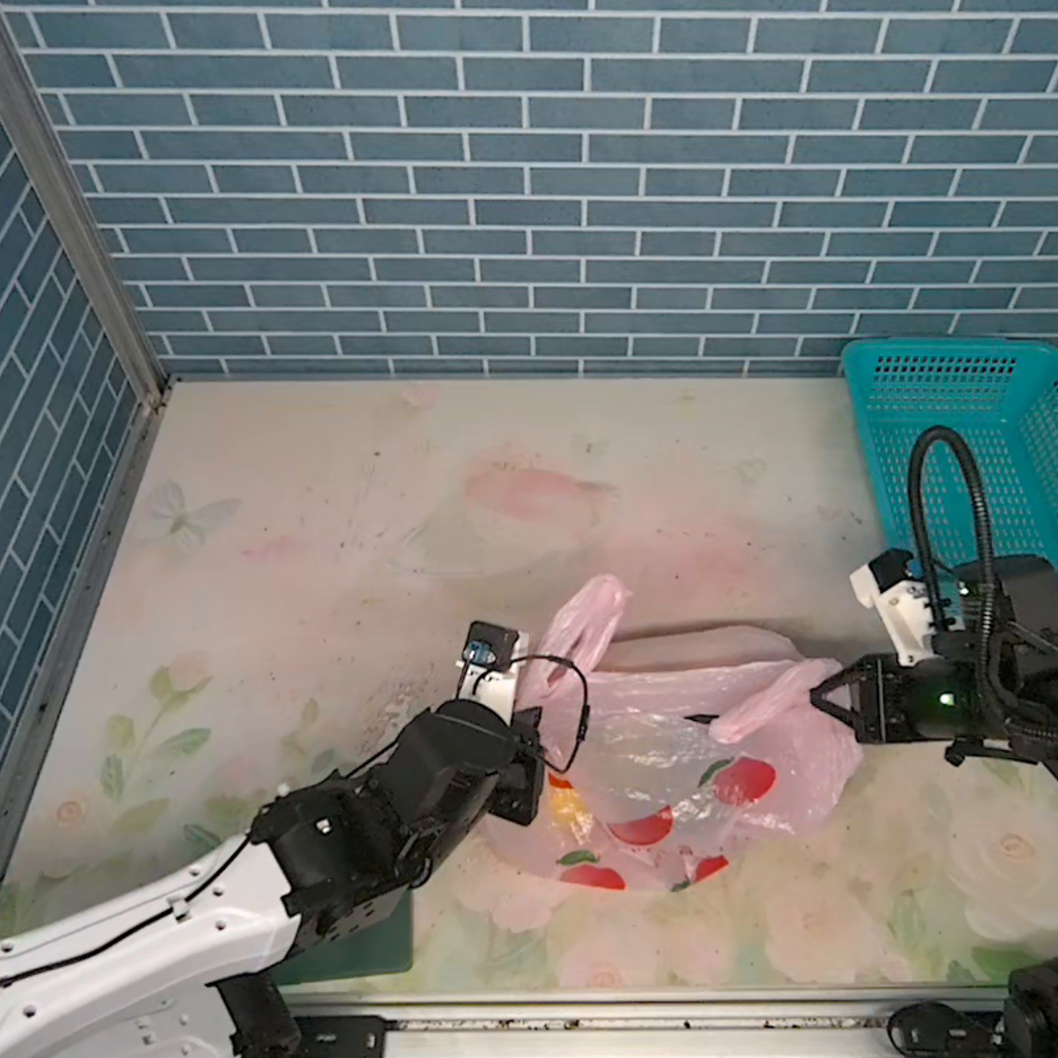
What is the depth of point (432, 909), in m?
0.831
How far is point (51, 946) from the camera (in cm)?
47.6
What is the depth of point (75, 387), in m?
1.116
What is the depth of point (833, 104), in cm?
98.7
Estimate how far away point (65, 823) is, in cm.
88.2
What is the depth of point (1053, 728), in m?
0.587
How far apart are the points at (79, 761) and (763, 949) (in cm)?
65.2
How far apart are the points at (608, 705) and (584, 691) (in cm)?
12.4
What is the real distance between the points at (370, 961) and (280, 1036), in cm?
15.8
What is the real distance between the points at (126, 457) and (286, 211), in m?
0.391
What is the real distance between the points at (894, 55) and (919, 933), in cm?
81.2
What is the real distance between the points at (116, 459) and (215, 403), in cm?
13.7
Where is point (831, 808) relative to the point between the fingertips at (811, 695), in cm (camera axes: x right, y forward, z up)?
0.9, -2.9, -8.5
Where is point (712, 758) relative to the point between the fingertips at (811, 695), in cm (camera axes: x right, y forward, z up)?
-8.9, -4.0, -4.1
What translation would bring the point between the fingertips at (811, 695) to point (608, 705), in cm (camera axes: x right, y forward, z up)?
-17.1, -0.7, -0.7
